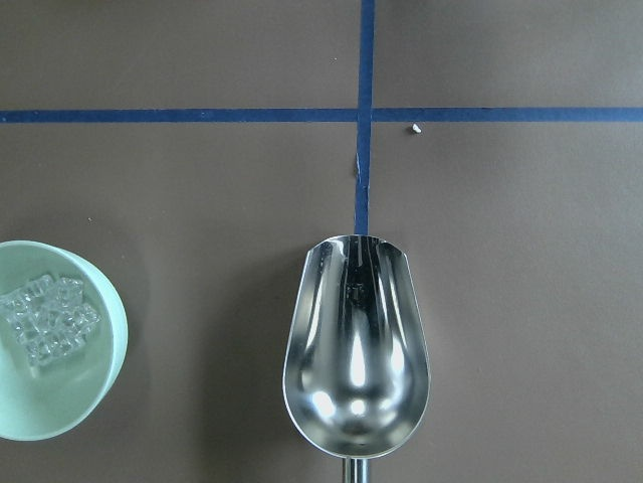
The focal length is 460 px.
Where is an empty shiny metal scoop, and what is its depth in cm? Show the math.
Position in the image: (358, 342)
Opposite edges: (346, 457), (375, 237)
Apparent size = √((375 − 346)² + (457 − 237)²) = 222 px
Real size ≈ 14.9 cm
Depth = focal length × real size ÷ apparent size = 460 × 14.9 ÷ 222 = 30.9 cm
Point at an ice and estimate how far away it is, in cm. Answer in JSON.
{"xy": [47, 319], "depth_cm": 35.9}
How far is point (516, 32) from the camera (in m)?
0.334
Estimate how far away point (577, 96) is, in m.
0.331
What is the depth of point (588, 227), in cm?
33.2
